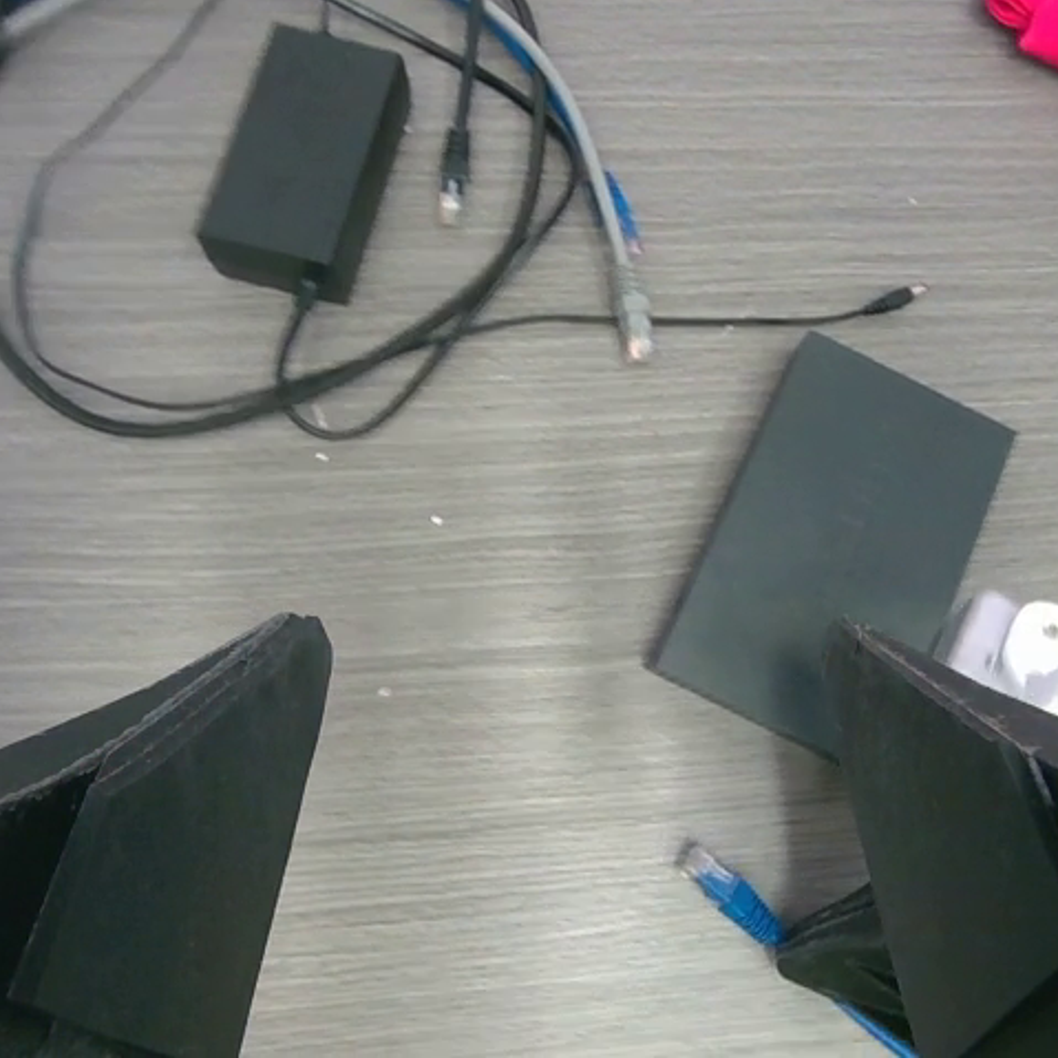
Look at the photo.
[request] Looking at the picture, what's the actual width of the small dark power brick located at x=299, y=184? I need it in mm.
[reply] 62 millimetres
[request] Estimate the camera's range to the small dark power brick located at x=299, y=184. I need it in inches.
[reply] 14 inches
